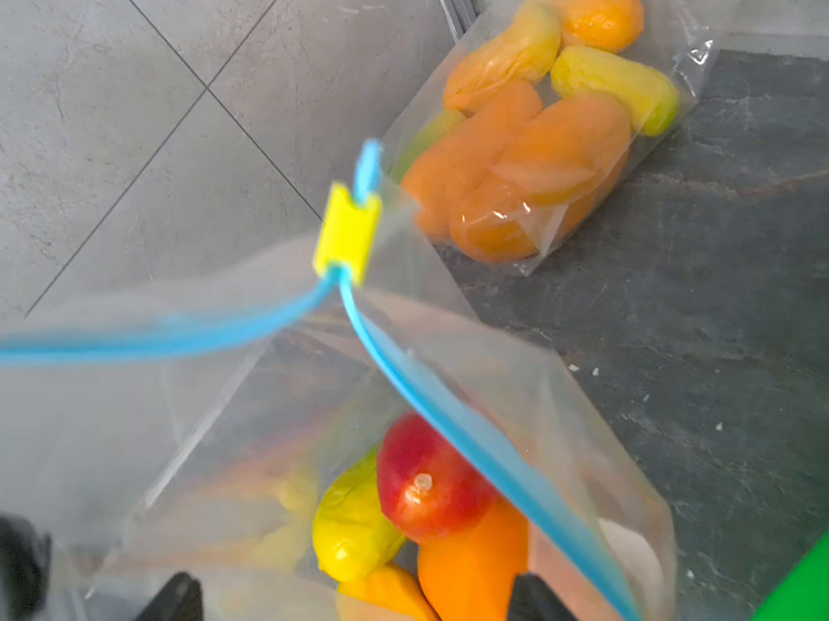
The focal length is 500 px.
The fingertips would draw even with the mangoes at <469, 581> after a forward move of 10.9 centimetres.
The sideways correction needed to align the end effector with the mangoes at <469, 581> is 5.3 centimetres to the right.
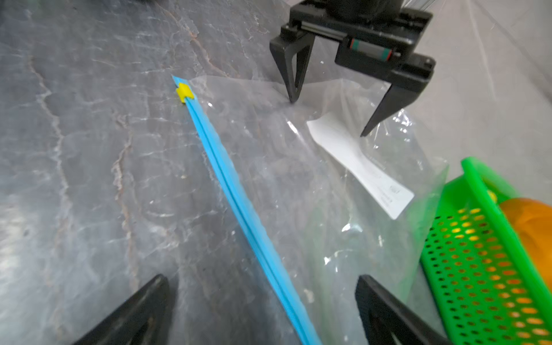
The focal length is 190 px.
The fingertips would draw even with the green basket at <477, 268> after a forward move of 8.1 centimetres.
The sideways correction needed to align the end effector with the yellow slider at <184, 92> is 7.2 centimetres to the left.
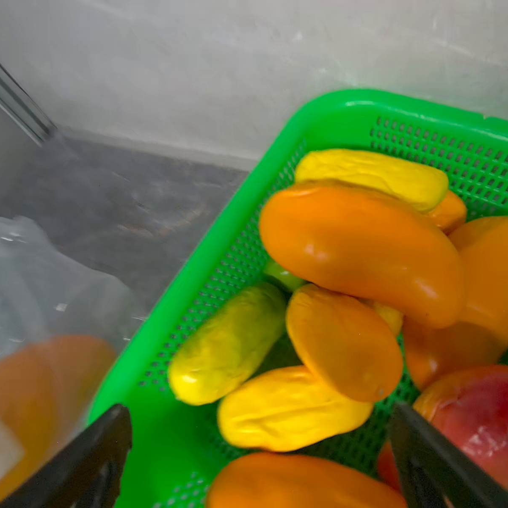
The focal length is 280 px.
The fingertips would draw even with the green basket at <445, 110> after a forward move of 19.1 centimetres.
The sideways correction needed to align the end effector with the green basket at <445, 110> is 14.2 centimetres to the right.
